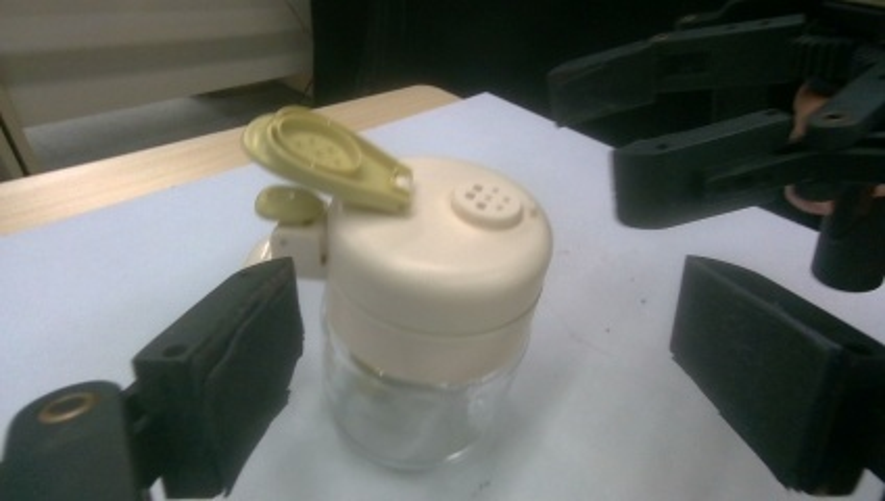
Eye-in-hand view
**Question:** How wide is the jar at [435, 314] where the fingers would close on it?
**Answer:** 2.8 in

